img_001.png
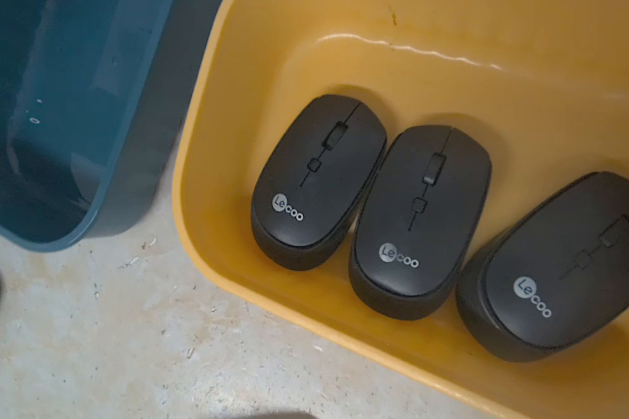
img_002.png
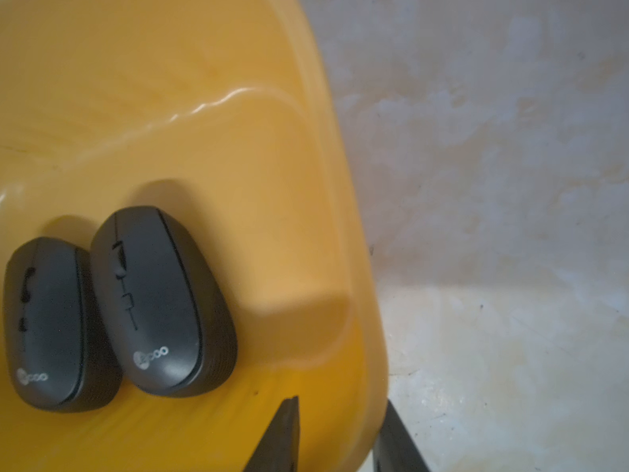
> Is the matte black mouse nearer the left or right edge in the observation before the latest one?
right
